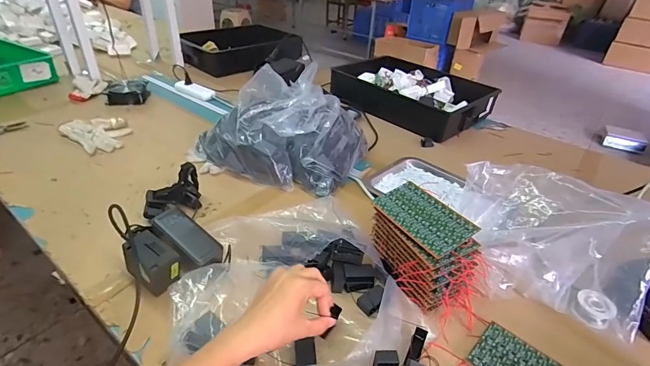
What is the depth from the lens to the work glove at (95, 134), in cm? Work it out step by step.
Edge pixels: (61, 135), (132, 129)
Actual size across the line of sight ≈ 18.8 cm
Apparent size = √((132 − 61)² + (135 − 129)²) = 71 px
Focal length ≈ 360 px
Distance = focal length × actual size / apparent size = 360 × 18.8 / 71 = 95.3 cm
